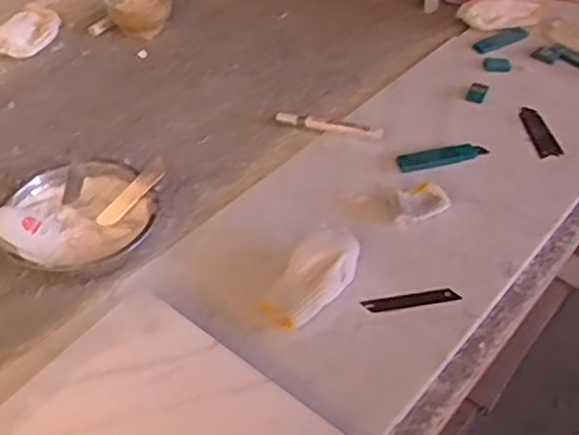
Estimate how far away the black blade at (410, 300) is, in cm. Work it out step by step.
Edges: (364, 308), (457, 293)
Actual size ≈ 9.4 cm
Apparent size = sqrt((457 - 364)^2 + (308 - 293)^2) = 94 px
Focal length ≈ 730 px
Distance from the camera = focal length * actual size / apparent size = 730 * 9.4 / 94 = 73.0 cm
